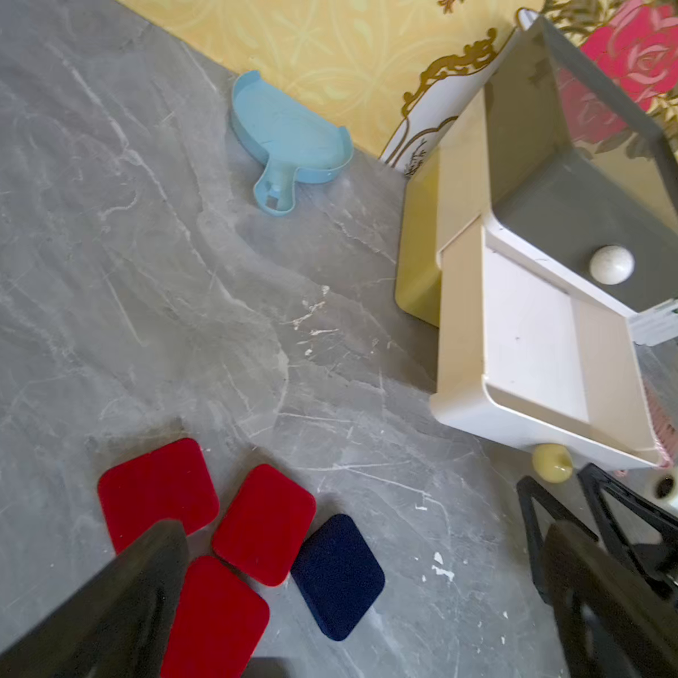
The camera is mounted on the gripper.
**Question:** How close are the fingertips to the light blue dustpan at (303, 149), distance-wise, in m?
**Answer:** 0.423

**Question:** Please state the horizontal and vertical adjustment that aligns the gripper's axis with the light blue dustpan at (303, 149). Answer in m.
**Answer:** 0.062 to the left; 0.063 up

